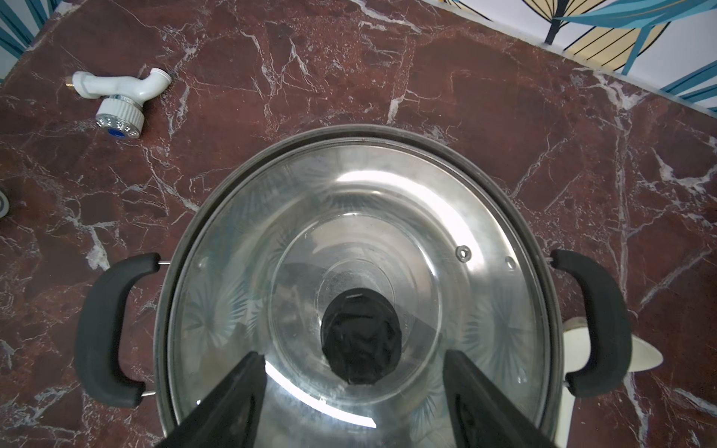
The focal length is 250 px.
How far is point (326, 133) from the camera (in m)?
0.19
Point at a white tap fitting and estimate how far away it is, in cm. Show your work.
Location: (120, 117)
Opposite edges: (118, 76), (121, 137)
Size in the image = sqrt((121 - 118)^2 + (137 - 76)^2) = 61 px
Real size ≈ 7.0 cm
Distance from the camera = focal length * real size / size in the image = 250 * 7.0 / 61 = 28.7 cm
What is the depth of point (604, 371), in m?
0.16
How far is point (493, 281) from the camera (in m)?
0.19
